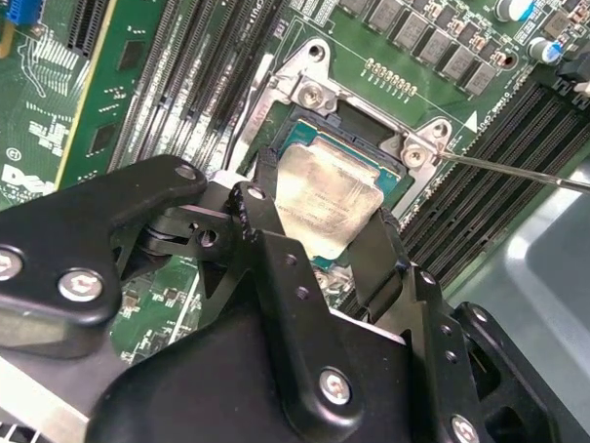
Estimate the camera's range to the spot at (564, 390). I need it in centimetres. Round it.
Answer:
Roughly 13 centimetres from the viewpoint.
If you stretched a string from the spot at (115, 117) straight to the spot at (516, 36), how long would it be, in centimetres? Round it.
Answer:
Just about 14 centimetres.
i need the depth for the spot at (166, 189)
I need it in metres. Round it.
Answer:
Maybe 0.09 metres.
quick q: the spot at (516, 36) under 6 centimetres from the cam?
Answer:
no
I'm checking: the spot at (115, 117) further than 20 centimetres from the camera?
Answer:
no
